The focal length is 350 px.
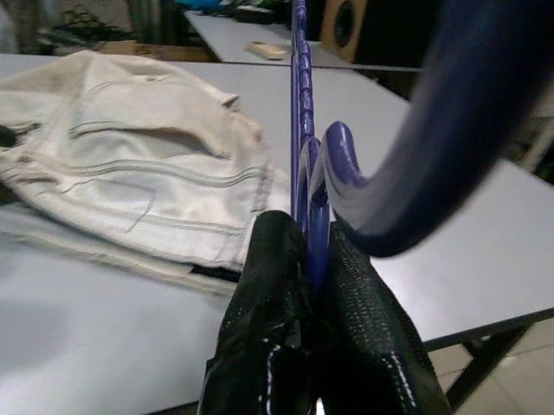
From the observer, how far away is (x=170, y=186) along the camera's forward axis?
0.290 m

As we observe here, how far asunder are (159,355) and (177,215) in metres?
0.111

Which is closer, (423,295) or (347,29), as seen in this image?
(423,295)

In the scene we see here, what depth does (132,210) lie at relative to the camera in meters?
0.276

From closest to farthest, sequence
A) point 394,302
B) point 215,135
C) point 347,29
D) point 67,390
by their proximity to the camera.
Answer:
1. point 394,302
2. point 67,390
3. point 215,135
4. point 347,29

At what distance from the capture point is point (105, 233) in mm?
254

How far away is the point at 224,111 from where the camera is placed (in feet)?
1.221

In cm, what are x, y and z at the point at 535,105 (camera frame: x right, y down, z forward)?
(3.3, -1.3, 4.3)

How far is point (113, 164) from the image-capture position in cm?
29.8

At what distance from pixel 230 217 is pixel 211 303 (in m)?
0.071

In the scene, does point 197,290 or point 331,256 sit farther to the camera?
point 197,290

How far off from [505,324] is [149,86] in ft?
1.285

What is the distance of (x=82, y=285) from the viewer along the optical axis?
223 mm

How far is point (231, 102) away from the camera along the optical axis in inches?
18.98

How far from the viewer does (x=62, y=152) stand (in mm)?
313

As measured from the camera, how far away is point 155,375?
185mm

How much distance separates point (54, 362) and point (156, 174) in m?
0.155

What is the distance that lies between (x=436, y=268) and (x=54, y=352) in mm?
270

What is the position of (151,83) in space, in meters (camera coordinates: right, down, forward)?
(-0.137, -0.136, 0.385)

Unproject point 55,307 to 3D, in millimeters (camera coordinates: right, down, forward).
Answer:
(-131, 60, 208)

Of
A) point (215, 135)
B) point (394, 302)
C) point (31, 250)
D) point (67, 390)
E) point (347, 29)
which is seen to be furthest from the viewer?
point (347, 29)

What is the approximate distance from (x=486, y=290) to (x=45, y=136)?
405 millimetres

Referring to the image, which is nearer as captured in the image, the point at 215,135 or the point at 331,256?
the point at 331,256
